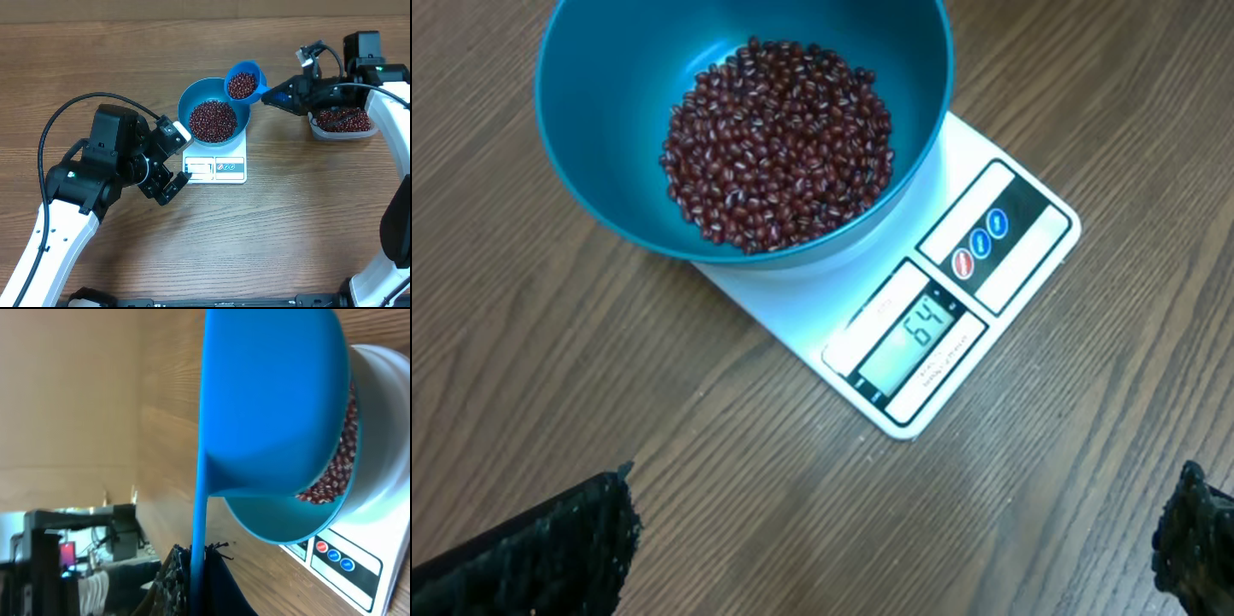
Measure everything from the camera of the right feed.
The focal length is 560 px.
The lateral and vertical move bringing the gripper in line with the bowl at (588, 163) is 5.2 inches left and 1.0 inches up.
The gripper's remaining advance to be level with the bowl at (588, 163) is 6.5 inches.
